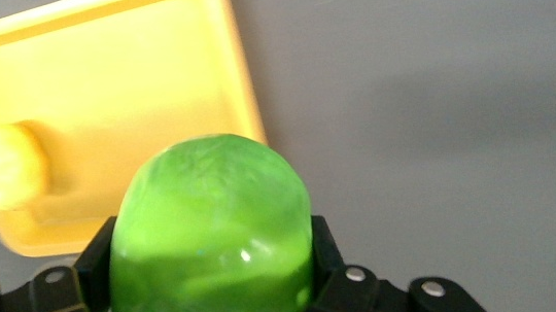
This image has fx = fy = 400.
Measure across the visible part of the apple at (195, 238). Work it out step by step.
True span ≈ 6.3 cm
Edges: (112, 238), (312, 238)
Apparent span = 312 − 112 = 200 px
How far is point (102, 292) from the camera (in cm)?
12.6
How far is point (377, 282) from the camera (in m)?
0.108
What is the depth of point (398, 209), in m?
0.384
